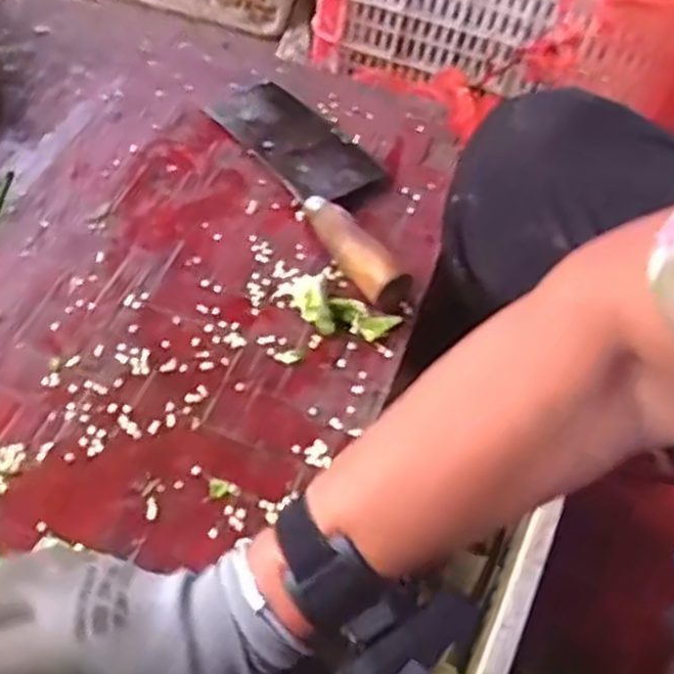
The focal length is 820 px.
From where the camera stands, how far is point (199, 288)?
547mm

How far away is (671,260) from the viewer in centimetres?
30.3

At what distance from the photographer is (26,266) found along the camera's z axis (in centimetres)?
53.6

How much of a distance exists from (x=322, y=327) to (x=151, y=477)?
14.2cm

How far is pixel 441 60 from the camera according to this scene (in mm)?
1118

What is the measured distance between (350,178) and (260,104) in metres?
0.111

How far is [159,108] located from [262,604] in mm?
418

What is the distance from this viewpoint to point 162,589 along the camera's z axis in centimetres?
38.2

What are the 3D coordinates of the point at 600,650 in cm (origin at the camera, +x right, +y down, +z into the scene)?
(23.3, 27.7, 78.2)

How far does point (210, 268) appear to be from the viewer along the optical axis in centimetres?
55.8

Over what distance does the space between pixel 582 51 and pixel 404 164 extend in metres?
0.501

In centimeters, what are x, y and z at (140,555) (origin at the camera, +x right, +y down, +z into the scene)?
(-10.6, 11.5, 44.3)

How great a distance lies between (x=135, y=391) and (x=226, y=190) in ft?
0.594

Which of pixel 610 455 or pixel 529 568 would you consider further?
pixel 529 568

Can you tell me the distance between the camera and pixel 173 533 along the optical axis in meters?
0.453

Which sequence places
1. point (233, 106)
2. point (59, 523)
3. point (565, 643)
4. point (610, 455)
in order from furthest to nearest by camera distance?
point (565, 643) → point (233, 106) → point (59, 523) → point (610, 455)

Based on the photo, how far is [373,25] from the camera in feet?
3.614

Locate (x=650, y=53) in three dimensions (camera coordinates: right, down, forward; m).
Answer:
(0.391, -0.357, 1.022)

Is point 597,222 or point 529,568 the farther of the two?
point 529,568

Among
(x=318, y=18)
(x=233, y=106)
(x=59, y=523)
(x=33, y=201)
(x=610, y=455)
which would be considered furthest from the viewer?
(x=318, y=18)

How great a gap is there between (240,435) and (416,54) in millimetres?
791

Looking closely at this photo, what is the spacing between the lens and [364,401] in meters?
0.512

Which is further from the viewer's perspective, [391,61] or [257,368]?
[391,61]
